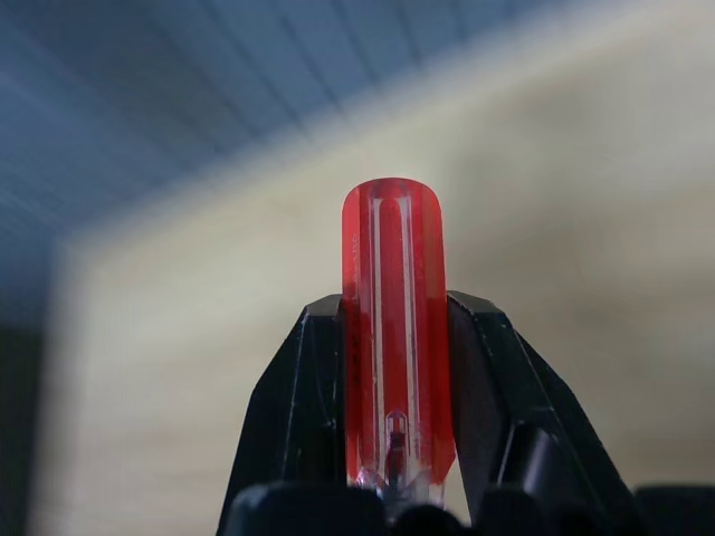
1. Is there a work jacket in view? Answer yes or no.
No
2. Locate the screwdriver with one point.
x=391, y=335
3. I'm trying to figure out if pixel x=413, y=115 or pixel x=387, y=364 is closer to the camera. Which?
Pixel x=387, y=364
